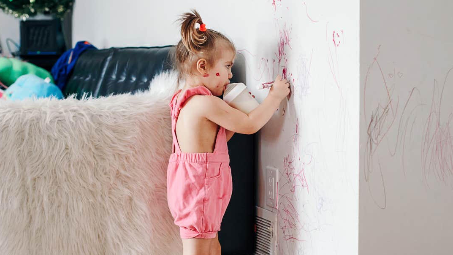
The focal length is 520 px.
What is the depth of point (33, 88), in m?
2.627
